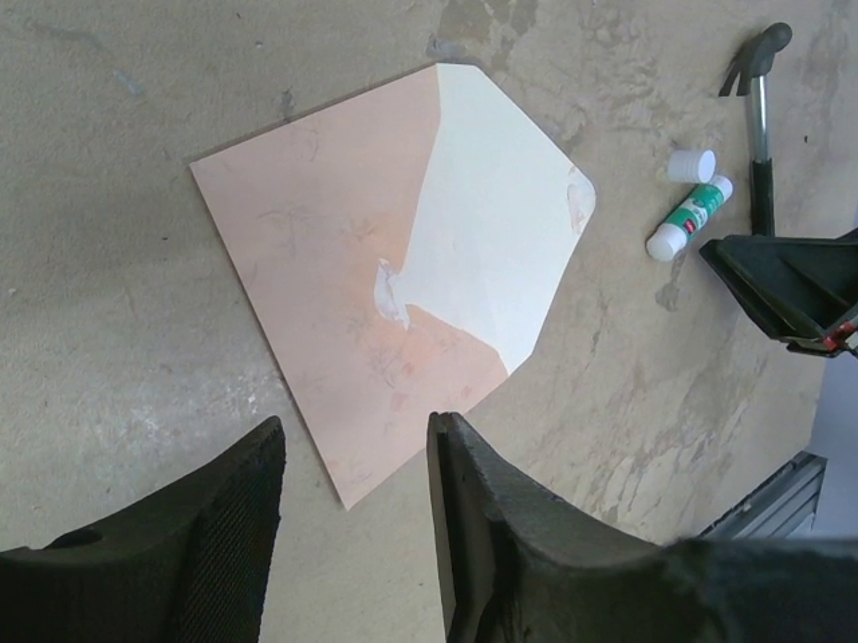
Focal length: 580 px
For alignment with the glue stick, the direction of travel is right.
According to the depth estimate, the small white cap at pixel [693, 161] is 34.9 centimeters from the camera.
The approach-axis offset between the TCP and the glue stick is 20.9 centimeters.
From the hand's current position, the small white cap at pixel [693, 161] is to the right.
